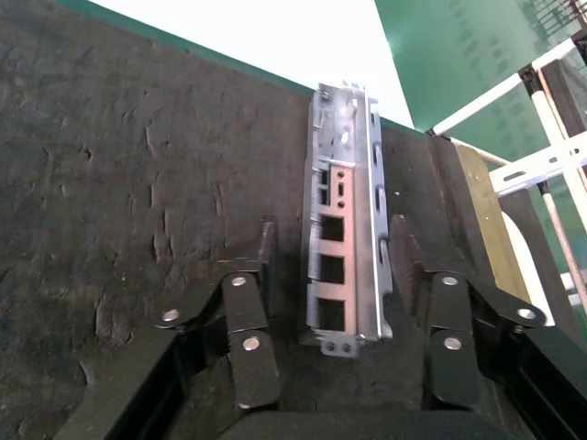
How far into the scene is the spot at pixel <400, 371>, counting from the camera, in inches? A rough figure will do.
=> 7 inches.
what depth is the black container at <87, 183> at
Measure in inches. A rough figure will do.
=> 5 inches.
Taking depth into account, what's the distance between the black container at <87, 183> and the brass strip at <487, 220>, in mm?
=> 254 millimetres.
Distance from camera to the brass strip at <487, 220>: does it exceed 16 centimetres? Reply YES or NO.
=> YES.
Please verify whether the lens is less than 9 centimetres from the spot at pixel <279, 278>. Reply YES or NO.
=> NO.
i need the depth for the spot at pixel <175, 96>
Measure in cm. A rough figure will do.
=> 17 centimetres.
